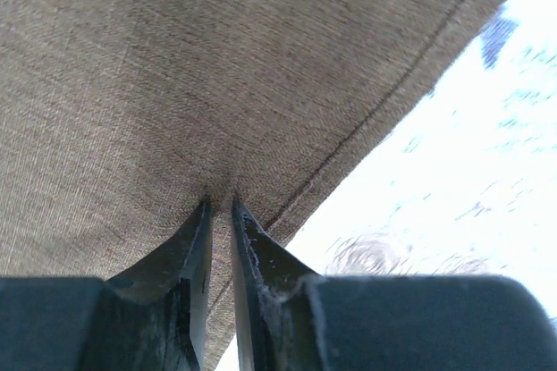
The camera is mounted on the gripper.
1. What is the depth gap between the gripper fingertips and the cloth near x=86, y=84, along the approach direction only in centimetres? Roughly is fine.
2cm.
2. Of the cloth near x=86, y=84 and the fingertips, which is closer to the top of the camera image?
The cloth near x=86, y=84.
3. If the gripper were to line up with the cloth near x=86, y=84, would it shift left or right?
Left.
